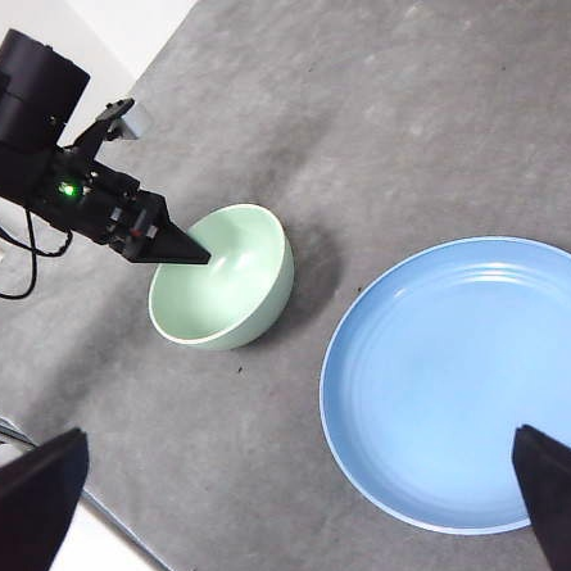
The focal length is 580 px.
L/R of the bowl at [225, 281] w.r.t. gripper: left
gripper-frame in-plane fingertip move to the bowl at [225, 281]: left by 6.9 centimeters; down by 10.0 centimeters
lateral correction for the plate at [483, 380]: right
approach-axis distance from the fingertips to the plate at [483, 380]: 22.7 centimeters
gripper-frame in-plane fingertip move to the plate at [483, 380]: right by 11.8 centimeters; down by 10.8 centimeters
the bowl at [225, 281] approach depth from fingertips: 40.2 centimeters
